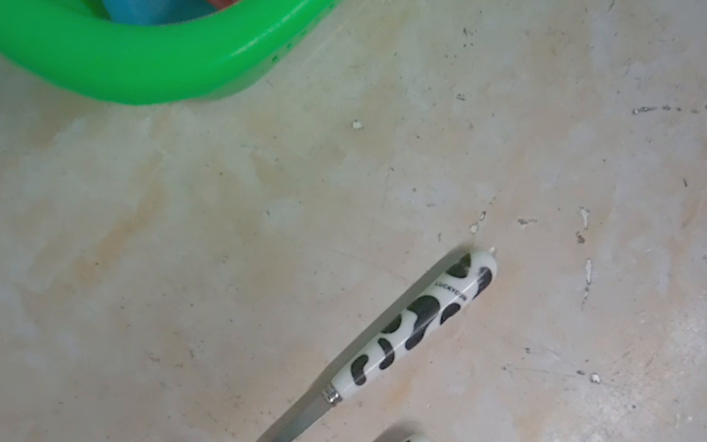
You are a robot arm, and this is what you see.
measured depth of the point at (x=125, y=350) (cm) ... 20.8
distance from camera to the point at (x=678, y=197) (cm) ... 24.1
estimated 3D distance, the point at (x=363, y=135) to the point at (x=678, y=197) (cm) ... 13.4
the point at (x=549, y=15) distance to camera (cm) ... 24.9
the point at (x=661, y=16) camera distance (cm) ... 25.3
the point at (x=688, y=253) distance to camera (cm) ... 23.7
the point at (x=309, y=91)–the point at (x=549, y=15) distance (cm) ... 10.4
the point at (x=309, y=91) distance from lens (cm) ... 23.4
